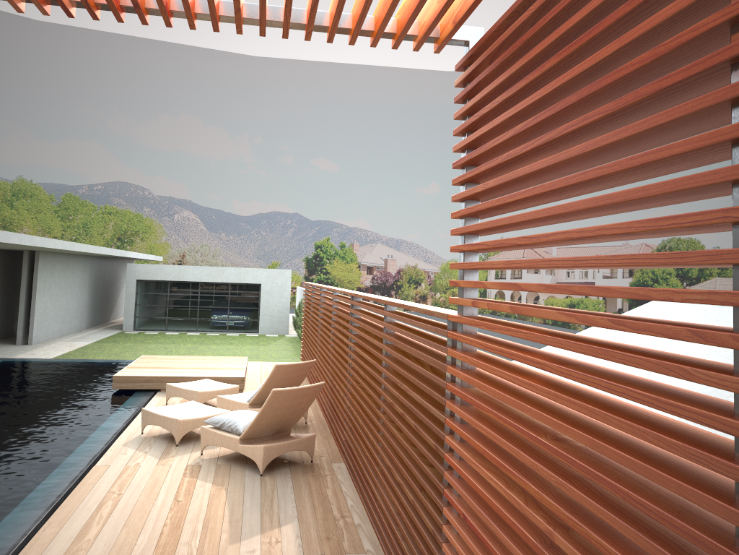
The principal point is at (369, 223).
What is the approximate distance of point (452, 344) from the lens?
3.27 meters

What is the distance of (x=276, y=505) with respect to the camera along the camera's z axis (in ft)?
17.3

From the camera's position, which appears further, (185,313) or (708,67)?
(185,313)

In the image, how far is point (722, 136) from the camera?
1.35 m

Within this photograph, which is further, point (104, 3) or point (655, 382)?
point (104, 3)

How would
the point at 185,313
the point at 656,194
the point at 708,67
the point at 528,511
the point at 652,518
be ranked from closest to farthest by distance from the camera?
the point at 708,67 < the point at 656,194 < the point at 652,518 < the point at 528,511 < the point at 185,313

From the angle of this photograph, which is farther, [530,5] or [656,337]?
[656,337]

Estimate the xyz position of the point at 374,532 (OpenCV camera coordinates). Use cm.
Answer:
(4, 232, 478)

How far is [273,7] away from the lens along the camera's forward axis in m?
3.07

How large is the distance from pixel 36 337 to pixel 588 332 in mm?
16793

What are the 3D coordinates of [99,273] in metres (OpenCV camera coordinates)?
(-11.88, 2.18, 28.03)

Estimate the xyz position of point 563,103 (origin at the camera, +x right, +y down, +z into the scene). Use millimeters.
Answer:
(632, -390, 2074)

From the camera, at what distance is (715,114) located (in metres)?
1.45

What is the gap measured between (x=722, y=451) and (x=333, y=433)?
21.9 ft

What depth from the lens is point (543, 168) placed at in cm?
222

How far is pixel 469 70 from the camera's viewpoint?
10.1 feet

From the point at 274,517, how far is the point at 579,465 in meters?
3.80

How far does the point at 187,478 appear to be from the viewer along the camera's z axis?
5.89m

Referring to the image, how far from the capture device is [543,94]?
7.32ft

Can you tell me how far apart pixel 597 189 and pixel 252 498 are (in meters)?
4.49

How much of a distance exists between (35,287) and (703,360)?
2199 centimetres

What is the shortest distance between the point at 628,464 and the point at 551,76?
132 centimetres

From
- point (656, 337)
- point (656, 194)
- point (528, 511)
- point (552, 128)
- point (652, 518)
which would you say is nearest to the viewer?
point (656, 194)
